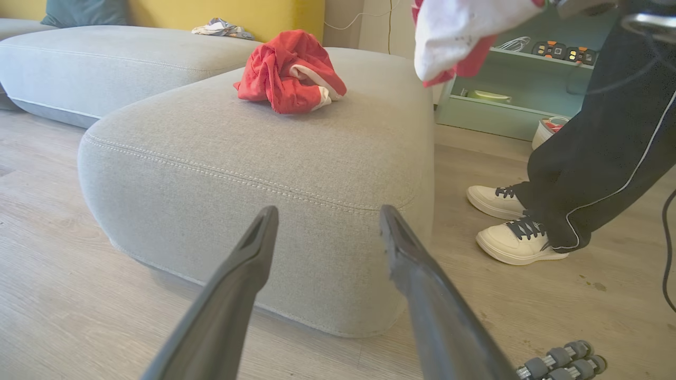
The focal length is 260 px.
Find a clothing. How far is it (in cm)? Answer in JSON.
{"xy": [289, 77], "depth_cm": 37.9}
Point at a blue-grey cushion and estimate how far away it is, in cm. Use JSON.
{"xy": [71, 13], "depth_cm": 114.0}
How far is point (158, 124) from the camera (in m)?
0.37
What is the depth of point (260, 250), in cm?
8.4
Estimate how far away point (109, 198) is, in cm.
37.6
